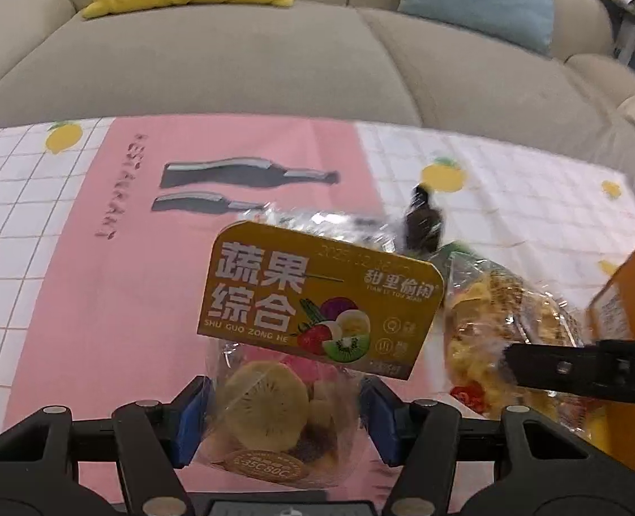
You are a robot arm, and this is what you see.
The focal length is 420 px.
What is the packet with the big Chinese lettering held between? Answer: the two gripper jaws
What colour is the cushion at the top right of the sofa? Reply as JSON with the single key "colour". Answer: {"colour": "blue"}
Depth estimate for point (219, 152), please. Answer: 42.2cm
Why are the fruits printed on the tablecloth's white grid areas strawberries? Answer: The fruits printed on the white grid areas are yellow lemons, not strawberries.
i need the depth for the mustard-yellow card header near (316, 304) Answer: 11.9cm
